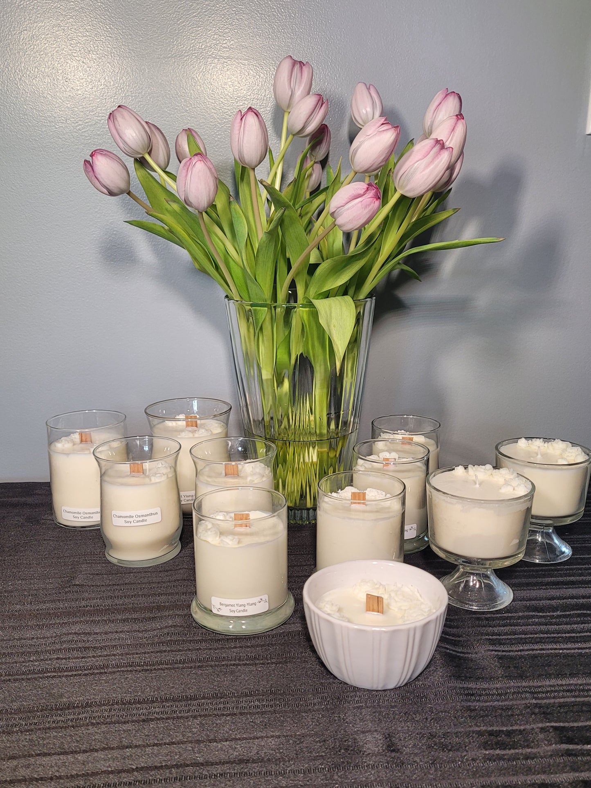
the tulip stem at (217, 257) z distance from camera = 0.952m.
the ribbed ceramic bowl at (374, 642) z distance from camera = 0.734m.
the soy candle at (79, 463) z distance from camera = 1.010m.
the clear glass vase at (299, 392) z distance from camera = 0.999m.
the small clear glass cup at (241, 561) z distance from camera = 0.821m.
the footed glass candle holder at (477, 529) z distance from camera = 0.846m.
